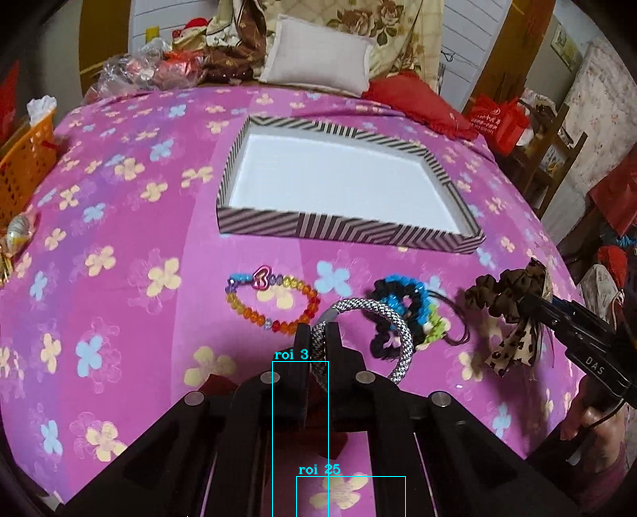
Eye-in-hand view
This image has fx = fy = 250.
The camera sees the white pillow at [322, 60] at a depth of 65 centimeters.
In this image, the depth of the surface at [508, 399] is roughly 19 centimeters.
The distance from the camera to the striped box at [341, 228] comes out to 24 centimeters.
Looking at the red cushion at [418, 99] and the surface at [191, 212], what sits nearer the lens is the surface at [191, 212].
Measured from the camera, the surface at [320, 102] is 49 centimeters away.
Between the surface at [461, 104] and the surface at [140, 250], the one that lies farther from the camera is the surface at [461, 104].
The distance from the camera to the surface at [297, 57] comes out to 64 centimeters.
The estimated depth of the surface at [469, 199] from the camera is 40 centimeters.
